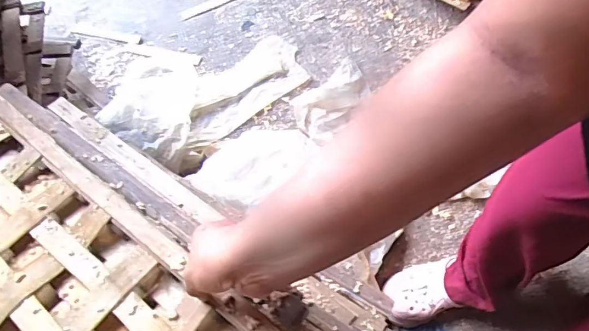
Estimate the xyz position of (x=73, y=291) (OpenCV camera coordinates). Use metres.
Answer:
(-0.219, 0.125, 0.429)

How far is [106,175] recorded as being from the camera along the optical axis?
51.3 centimetres

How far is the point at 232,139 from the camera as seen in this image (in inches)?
43.74

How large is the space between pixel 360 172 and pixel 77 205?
36.9 cm

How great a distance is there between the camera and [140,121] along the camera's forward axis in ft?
3.352

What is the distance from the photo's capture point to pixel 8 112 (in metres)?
0.555

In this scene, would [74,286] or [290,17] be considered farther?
[290,17]

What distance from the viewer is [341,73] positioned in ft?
4.087

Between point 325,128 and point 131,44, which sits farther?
point 131,44

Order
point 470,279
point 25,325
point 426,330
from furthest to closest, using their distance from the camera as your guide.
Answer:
1. point 426,330
2. point 470,279
3. point 25,325

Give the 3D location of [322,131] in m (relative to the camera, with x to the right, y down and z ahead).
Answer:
(0.068, -0.084, 1.084)

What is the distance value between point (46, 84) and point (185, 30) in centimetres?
54.6

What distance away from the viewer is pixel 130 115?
1017mm

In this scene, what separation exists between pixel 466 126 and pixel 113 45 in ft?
4.263

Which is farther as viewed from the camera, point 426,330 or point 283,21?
point 283,21

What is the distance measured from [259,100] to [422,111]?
967 mm

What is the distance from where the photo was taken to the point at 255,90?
120.9cm

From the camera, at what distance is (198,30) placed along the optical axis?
134.4 centimetres

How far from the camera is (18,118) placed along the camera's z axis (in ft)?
1.789

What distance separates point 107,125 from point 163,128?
12.3cm

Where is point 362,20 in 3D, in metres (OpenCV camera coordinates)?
(0.212, -0.455, 1.375)

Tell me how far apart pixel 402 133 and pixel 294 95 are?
0.960 meters

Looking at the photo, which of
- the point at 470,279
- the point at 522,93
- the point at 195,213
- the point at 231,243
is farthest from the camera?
the point at 470,279
